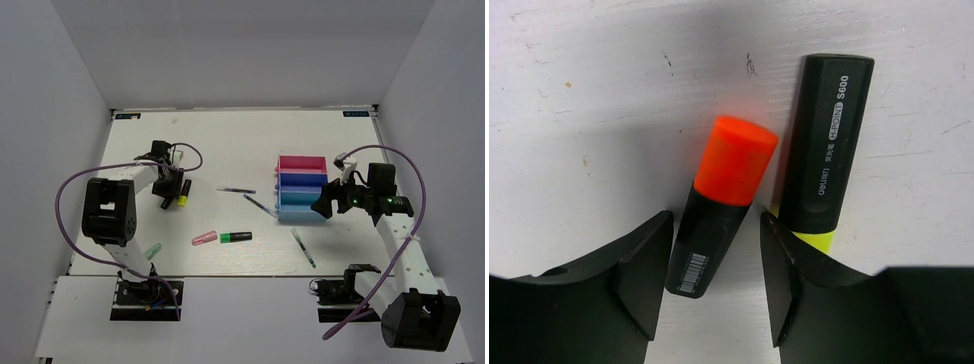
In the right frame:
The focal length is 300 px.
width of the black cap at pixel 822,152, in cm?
2.5 cm

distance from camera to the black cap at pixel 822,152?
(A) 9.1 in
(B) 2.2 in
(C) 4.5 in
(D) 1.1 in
(C)

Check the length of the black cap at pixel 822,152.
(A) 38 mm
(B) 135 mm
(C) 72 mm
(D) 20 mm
(C)

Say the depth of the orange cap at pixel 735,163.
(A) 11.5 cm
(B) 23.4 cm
(A)

